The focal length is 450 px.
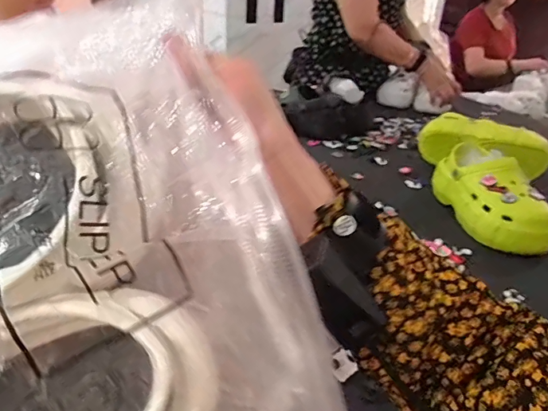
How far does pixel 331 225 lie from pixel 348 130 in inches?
38.51

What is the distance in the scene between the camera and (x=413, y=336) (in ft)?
0.910

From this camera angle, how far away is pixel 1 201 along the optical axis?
15.3cm

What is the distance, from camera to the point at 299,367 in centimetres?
20.8

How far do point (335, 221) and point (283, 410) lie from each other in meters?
0.116

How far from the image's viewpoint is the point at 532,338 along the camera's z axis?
0.898 feet

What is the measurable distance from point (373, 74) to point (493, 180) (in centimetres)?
85.4

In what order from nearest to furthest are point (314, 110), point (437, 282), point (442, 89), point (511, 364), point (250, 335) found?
point (250, 335) < point (511, 364) < point (437, 282) < point (314, 110) < point (442, 89)

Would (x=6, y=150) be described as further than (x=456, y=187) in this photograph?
No

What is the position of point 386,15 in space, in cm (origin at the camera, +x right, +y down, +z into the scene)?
(36.6, -61.5, 143.5)

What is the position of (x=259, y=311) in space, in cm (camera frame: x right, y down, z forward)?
(-0.6, 4.8, 20.5)

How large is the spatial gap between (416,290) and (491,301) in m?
0.056

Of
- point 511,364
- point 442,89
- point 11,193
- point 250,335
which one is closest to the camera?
point 11,193

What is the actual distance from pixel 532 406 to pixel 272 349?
0.159m

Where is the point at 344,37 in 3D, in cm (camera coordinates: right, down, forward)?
(22.0, -52.0, 138.3)

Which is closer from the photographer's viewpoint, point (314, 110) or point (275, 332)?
point (275, 332)

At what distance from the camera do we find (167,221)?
0.651 feet

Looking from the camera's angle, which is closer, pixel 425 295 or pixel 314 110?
pixel 425 295

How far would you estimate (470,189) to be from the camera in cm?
77.9

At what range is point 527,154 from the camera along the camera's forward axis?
0.911 m

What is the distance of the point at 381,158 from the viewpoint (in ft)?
3.512

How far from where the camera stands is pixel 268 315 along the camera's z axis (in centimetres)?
20.6

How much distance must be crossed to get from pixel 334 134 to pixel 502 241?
22.66 inches
